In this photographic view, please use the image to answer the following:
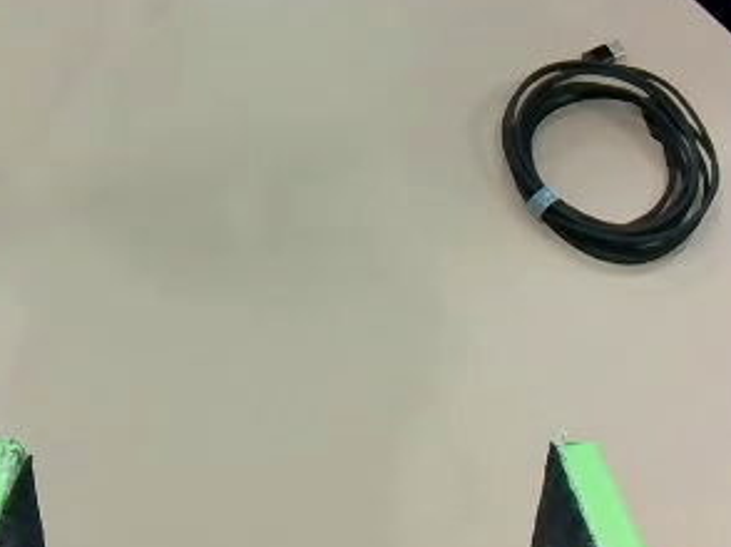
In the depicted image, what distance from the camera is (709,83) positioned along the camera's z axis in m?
0.610

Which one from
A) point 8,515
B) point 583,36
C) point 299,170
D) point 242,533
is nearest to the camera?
point 8,515

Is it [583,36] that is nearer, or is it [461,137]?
[461,137]

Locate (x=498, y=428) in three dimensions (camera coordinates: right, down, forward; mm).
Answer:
(70, 80, 458)

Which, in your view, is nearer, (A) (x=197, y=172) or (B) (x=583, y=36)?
(A) (x=197, y=172)

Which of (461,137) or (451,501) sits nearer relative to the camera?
(451,501)

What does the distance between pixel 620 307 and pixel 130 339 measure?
0.274 m

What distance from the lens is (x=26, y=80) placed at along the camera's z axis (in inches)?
21.75

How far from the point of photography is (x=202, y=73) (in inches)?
22.33

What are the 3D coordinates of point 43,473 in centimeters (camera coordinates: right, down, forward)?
(-15.8, 10.1, 42.0)

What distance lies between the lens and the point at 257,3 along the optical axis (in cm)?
60.6

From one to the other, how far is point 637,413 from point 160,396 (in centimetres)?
25.4

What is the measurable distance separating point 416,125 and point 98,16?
0.235 metres

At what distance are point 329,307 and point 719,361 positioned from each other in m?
0.227

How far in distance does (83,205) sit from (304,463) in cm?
20.1

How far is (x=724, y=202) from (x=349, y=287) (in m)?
0.256

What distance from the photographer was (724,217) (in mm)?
547

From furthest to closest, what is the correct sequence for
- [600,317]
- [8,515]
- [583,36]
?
[583,36] → [600,317] → [8,515]

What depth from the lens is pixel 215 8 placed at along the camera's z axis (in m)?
0.599

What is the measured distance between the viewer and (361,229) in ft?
1.687

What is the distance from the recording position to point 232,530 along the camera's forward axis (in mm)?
417

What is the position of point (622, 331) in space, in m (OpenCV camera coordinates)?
(0.146, 0.033, 0.496)

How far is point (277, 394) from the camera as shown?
45.7 centimetres
